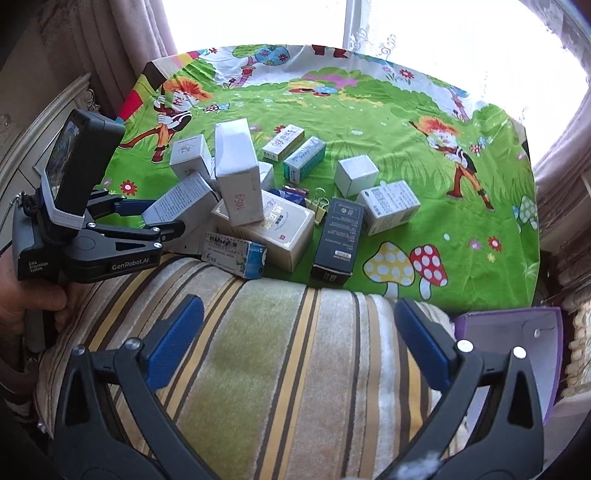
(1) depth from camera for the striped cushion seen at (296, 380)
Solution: 12.0 centimetres
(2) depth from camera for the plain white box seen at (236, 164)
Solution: 16.4 centimetres
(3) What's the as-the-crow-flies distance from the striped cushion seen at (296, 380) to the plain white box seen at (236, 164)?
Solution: 15.9 centimetres
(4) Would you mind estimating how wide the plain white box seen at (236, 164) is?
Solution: 3.3 centimetres
